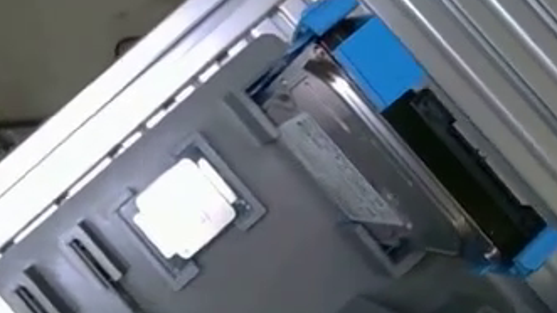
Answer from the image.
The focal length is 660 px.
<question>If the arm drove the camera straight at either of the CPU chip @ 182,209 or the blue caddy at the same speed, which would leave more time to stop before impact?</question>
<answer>the CPU chip</answer>
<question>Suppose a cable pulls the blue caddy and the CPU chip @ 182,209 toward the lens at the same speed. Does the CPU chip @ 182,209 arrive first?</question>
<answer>no</answer>
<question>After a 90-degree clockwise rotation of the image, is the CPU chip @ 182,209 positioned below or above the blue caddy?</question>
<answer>above</answer>
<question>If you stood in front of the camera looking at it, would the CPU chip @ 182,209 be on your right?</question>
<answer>yes</answer>
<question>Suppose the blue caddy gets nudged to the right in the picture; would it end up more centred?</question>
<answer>no</answer>
